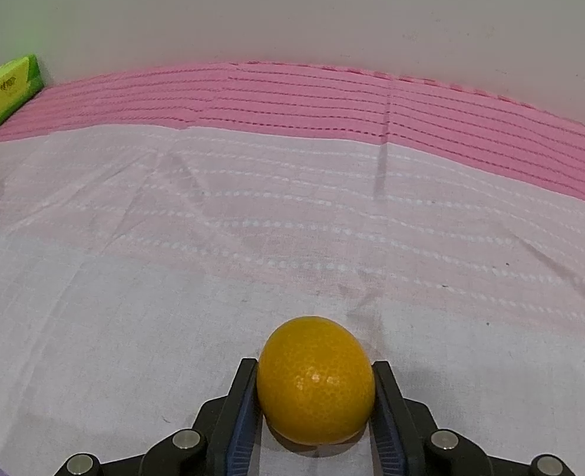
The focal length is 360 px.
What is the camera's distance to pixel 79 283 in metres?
0.15

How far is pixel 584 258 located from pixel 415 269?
0.12 metres

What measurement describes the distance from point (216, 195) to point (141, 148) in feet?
0.29

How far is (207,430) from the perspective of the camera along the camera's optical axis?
8.0 cm

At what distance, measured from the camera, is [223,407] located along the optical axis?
0.290 ft

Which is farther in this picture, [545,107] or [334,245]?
[545,107]

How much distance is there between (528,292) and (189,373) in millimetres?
155

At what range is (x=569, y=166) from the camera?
0.24 m

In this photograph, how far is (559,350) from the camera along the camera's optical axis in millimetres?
123

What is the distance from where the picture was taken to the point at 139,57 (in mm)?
368

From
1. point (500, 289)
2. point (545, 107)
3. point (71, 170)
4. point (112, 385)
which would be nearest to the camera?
point (112, 385)

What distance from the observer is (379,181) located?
0.20 meters

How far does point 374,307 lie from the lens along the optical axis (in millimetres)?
143

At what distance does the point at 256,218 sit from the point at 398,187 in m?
0.08

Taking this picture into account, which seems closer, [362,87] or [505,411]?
[505,411]

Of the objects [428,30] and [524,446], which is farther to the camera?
[428,30]

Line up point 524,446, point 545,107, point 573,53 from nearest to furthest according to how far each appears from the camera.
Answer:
point 524,446
point 573,53
point 545,107

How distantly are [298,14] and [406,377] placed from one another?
1.103ft

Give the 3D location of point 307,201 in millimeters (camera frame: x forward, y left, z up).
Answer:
(191, -8, 19)

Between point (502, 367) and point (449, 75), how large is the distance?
0.30 meters

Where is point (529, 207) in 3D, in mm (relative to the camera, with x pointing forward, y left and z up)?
(193, -148, 23)

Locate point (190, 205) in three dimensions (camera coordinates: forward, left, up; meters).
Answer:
(0.191, 0.055, 0.018)

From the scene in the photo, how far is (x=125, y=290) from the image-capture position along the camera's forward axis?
151 millimetres
